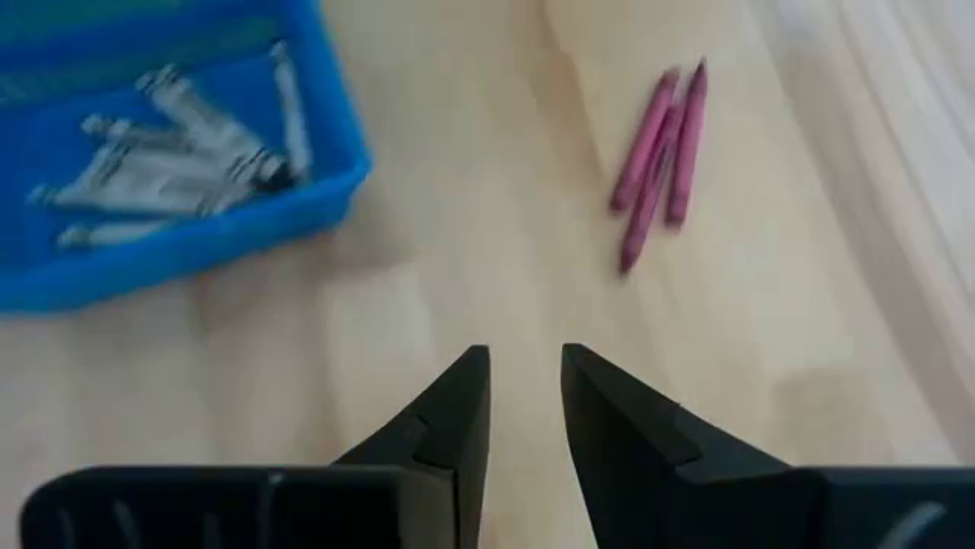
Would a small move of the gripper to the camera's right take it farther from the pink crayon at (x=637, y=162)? no
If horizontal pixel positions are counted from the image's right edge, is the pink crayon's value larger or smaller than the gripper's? smaller
